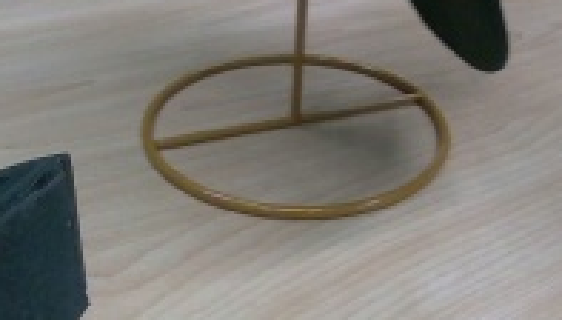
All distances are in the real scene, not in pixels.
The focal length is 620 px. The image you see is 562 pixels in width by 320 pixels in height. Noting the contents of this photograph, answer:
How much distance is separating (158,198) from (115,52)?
6.39 inches

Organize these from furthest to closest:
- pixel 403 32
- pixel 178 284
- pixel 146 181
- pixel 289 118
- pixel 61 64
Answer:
pixel 403 32
pixel 61 64
pixel 289 118
pixel 146 181
pixel 178 284

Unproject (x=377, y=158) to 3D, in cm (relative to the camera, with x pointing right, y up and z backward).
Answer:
(4.8, 0.1, -30.3)

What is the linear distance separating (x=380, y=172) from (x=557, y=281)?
9.3 centimetres

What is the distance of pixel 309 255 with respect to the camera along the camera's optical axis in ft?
0.81

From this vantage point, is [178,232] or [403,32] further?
[403,32]

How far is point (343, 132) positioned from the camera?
32.3 cm

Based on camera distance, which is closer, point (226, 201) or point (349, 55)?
point (226, 201)

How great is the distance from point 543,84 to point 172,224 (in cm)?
25.0

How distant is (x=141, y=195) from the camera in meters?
0.28

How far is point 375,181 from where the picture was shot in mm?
287

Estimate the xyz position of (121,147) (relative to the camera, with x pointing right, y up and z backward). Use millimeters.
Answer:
(-78, 6, -309)

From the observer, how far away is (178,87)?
1.171 ft

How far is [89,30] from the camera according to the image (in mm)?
432

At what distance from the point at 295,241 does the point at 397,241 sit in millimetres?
42

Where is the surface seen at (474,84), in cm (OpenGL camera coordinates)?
(11.9, 4.6, -37.4)

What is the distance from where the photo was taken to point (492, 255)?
0.804 ft

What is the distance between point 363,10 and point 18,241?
0.43 meters

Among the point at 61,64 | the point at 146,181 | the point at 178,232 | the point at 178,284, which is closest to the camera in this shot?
the point at 178,284

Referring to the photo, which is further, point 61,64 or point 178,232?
point 61,64

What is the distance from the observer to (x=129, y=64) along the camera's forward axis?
38.7 cm

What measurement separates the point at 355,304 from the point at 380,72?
187 millimetres

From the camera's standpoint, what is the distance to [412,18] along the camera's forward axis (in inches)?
18.27
